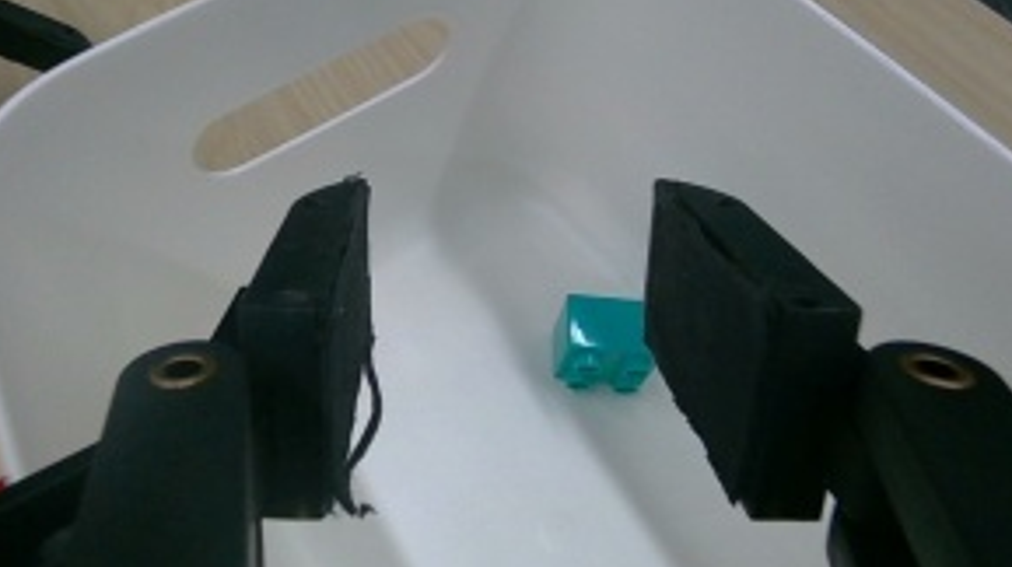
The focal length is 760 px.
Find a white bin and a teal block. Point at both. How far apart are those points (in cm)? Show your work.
White bin: at (642, 64), depth ≈ 22.6 cm
Teal block: at (600, 355), depth ≈ 24.5 cm
Difference across the image ≈ 9.1 cm
Depth difference = 24.5 − 22.6 = 1.9 cm
Total distance = √(difference across the image² + depth difference²) = √(9.1² + 1.9²) = 9.3 cm
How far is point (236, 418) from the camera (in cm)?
6.3
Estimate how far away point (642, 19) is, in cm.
21.5
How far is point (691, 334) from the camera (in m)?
0.085
